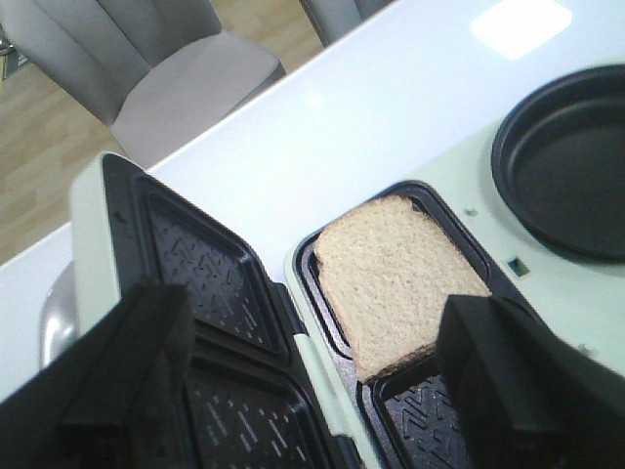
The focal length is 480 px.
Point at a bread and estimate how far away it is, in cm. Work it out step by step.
Position in the image: (392, 268)
Endpoints: (333, 310), (455, 247)
Apparent size = √((455 - 333)² + (310 - 247)²) = 137 px
Real size ≈ 10.2 cm
Depth = focal length · real size / apparent size = 480 · 10.2 / 137 = 35.7 cm
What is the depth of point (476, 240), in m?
0.361
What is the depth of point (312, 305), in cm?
38.2
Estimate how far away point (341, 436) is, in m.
0.310
